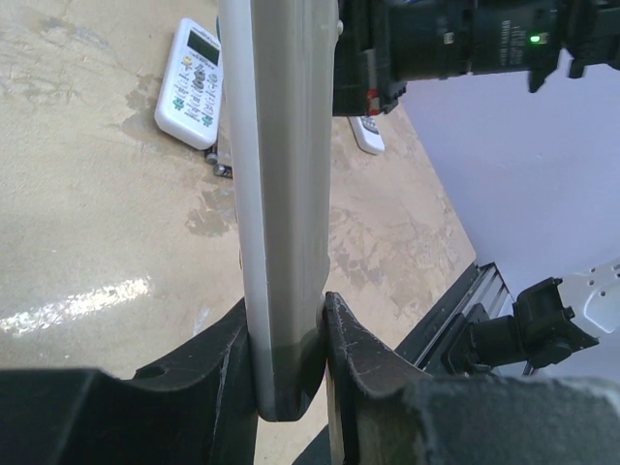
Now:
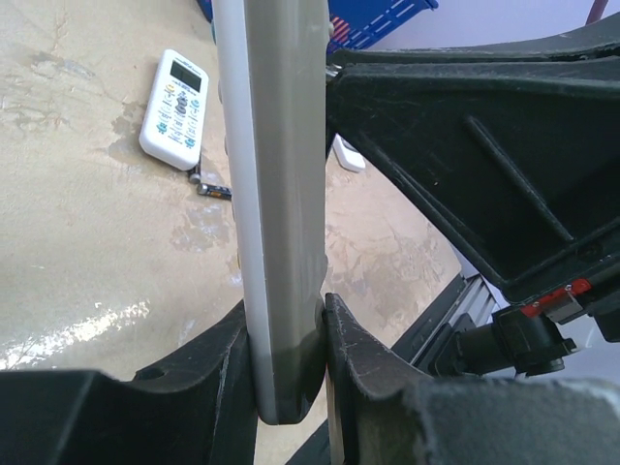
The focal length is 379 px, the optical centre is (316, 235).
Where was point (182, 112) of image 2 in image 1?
[200, 87]
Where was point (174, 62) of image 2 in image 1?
[192, 32]
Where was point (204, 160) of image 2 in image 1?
[222, 139]
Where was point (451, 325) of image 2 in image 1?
[465, 315]
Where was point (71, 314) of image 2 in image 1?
[84, 301]
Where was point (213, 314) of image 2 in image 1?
[228, 302]
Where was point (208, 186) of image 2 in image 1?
[225, 167]
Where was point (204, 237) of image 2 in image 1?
[221, 221]
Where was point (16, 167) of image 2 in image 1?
[26, 142]
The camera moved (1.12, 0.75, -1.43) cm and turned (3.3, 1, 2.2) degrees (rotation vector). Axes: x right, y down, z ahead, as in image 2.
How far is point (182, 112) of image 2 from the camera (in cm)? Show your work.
Match in image 1: (200, 87)
Lens distortion: small
With the camera's turn undone = (200, 87) rotated by (-3.3, -1, -2.2) degrees = (190, 115)
Disparity in x = 190 − 182 = 8 px, too small to triangulate
Depth by eye ≈ 33.1 cm
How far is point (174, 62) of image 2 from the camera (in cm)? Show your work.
Match in image 1: (192, 32)
Lens distortion: small
With the camera's turn undone = (192, 32) rotated by (-3.3, -1, -2.2) degrees = (181, 63)
Disparity in x = 181 − 174 = 7 px, too small to triangulate
Depth by eye ≈ 35.7 cm
